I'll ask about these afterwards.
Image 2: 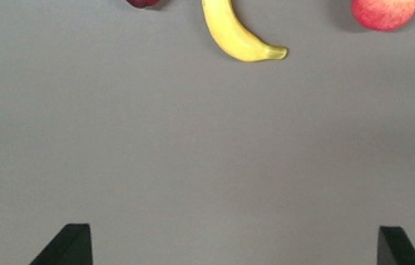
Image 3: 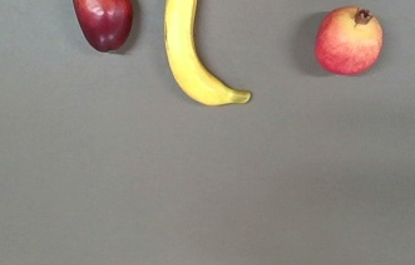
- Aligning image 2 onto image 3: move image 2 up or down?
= down
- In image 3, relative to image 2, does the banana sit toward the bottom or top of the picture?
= bottom
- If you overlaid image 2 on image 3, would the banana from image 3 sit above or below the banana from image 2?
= below
